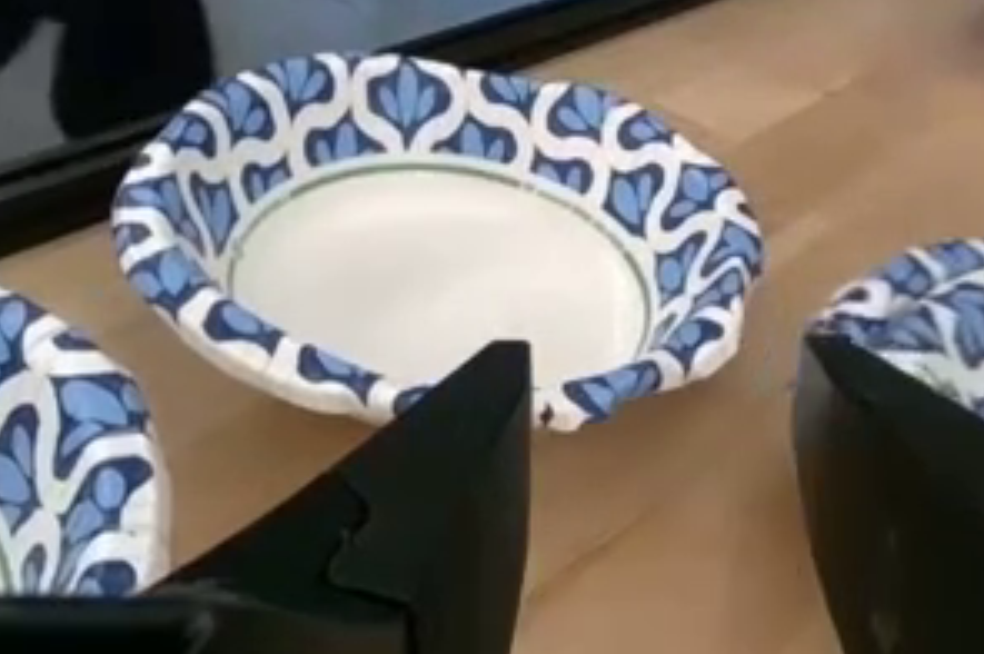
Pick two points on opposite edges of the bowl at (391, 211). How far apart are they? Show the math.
Real size ≈ 17.1 cm
Opposite edges: (116, 196), (746, 293)
Size in pixels = √((746 − 116)² + (293 − 196)²) = 637 px
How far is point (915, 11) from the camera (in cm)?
64.1
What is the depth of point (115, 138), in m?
0.357
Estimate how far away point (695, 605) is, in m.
0.255
